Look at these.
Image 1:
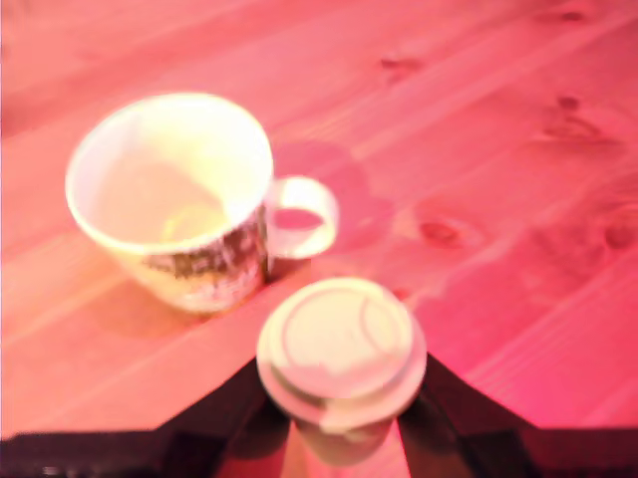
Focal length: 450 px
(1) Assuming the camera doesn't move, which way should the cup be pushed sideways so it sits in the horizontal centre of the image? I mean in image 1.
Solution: right
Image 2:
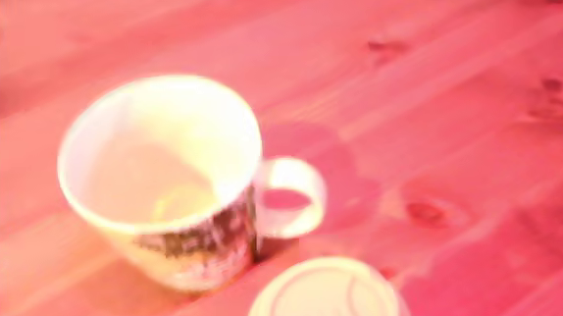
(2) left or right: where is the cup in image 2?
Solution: left
